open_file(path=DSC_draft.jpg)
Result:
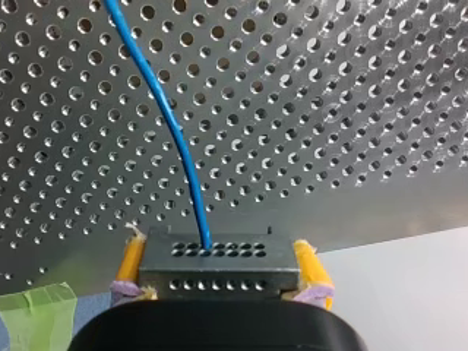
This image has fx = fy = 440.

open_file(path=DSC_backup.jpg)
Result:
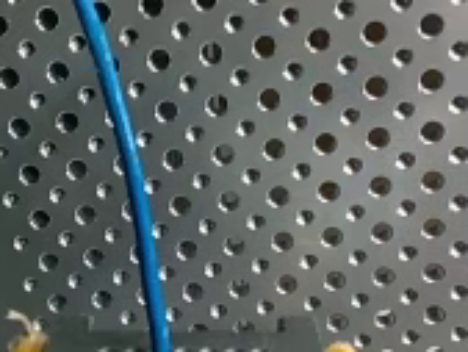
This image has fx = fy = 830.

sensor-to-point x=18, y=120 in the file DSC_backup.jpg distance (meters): 0.333
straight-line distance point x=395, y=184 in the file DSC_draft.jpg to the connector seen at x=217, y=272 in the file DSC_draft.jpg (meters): 0.276
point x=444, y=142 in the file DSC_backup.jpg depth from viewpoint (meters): 0.329
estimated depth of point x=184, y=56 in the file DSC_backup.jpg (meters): 0.320
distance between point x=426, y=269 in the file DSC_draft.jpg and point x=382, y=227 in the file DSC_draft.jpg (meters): 0.130
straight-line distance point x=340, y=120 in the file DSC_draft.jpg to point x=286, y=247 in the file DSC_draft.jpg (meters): 0.218
